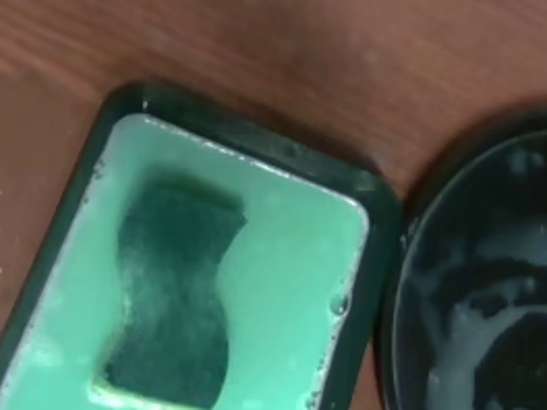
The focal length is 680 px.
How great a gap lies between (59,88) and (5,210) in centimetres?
8.1

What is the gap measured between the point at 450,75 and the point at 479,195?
91mm

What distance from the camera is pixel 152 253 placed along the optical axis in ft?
1.292

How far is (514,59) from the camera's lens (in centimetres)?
50.1

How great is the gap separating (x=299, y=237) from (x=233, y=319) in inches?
2.59

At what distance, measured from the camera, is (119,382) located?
0.374 metres

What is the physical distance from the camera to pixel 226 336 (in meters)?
0.395

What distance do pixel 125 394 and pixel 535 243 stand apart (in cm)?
28.9

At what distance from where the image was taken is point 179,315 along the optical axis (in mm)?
390

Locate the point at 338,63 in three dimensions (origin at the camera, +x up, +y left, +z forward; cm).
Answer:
(9.7, -4.5, 46.2)

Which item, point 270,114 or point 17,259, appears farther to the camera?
point 270,114

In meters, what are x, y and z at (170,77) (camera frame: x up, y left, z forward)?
(0.081, 0.065, 0.429)

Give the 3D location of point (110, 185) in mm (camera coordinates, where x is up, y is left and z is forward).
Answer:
(11, 95, 397)

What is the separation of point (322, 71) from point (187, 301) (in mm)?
180

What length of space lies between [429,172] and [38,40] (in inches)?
10.53

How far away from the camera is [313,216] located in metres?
0.425

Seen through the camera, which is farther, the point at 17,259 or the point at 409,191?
the point at 409,191

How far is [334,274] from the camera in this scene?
1.379ft

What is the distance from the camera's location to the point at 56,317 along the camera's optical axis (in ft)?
1.227

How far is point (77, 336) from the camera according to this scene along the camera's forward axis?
375mm

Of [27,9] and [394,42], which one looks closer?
[27,9]
